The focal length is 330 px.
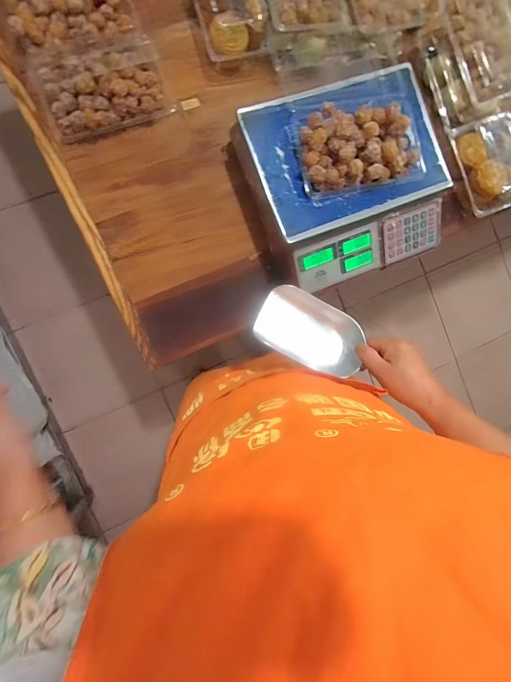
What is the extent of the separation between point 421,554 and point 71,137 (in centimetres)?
72.5

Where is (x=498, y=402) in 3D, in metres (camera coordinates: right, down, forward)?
(1.124, 0.283, 1.527)

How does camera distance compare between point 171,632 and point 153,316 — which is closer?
point 171,632

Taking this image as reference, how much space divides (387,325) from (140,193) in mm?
1163

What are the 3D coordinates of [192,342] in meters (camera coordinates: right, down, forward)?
(-0.123, 0.003, 0.641)

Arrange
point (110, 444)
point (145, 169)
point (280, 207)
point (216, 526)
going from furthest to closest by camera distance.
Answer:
point (110, 444)
point (145, 169)
point (280, 207)
point (216, 526)

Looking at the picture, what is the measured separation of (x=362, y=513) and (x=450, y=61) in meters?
0.831

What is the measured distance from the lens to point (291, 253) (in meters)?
0.562

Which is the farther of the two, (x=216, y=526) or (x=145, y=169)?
(x=145, y=169)

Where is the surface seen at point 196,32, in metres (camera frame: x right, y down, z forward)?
(-0.106, -0.551, 0.590)

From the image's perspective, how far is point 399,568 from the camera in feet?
0.424

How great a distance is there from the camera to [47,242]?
1.141 m

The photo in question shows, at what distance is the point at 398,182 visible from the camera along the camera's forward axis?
57.5 centimetres

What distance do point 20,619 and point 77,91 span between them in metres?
0.703

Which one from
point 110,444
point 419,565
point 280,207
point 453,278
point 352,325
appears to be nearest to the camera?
point 419,565

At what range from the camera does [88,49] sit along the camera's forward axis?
539 mm

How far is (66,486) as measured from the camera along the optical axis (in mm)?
1145

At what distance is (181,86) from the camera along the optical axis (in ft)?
1.948

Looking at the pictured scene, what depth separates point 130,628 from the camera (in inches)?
5.87

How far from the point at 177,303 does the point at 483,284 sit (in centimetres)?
145.1

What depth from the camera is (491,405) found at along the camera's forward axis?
1.528 metres

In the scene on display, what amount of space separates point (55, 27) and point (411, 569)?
804 mm
